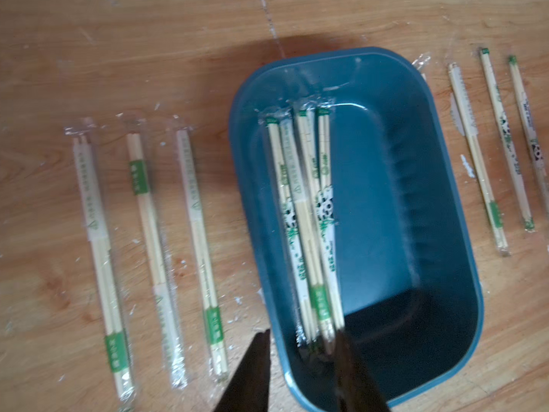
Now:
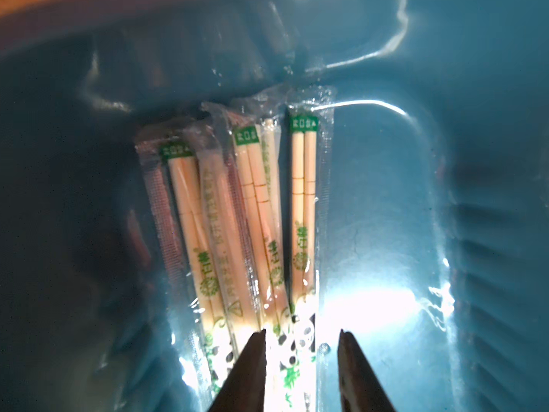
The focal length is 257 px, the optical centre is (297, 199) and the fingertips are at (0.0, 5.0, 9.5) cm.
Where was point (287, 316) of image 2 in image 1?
[320, 195]
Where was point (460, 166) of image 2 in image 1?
[389, 129]
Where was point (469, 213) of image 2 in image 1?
[396, 149]
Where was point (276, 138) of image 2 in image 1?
[312, 117]
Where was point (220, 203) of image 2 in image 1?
[290, 142]
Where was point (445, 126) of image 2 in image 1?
[381, 113]
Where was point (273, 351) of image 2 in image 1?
[314, 210]
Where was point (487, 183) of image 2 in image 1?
[399, 133]
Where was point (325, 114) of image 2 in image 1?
[332, 108]
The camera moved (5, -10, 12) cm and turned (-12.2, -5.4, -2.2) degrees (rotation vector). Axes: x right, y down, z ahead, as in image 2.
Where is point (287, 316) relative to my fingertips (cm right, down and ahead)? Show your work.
Same point in image 1: (320, 195)
Lens distortion: small
Corrected for the turn = (320, 195) rotated by (12.2, 5.4, 2.2) degrees = (347, 140)
Parallax in y = 140 − 316 = -176 px
Pixels from centre = 140 − 199 = -59 px
Depth = (focal length × move down − pixels from centre × move ahead) ÷ parallax = (257 × (-10) − (-59) × 12) ÷ (-176) = (-2570 − (-708)) ÷ (-176) = -1862 ÷ (-176) = 10.6 cm
Right of the camera ≈ -0.4 cm
Down from the camera ≈ 4.6 cm
Offset = (right, down, depth) − fingertips = (-0.4, 4.6, 10.6) − (0.0, 5.0, 9.5) = (-0.4, -0.4, 1.1) cm
Between the fingers? maybe
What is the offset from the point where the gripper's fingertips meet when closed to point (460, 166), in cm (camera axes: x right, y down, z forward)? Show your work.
Same point in image 1: (389, 129)
Lens distortion: small, but non-square pixels can throw off triangulation
Estimated depth ≈ 10.7 cm
Right of the camera = (x − centre x) × depth ÷ focal length = (460 − 297) × 10.7 ÷ 257 = 6.8 cm
Down from the camera = (y − centre y) × depth ÷ focal length = (166 − 199) × 10.7 ÷ 257 = -1.4 cm
Offset = (right, down, depth) − fingertips = (6.8, -1.4, 10.7) − (0.0, 5.0, 9.5) = (6.8, -6.4, 1.2) cm
Between the fingers? no
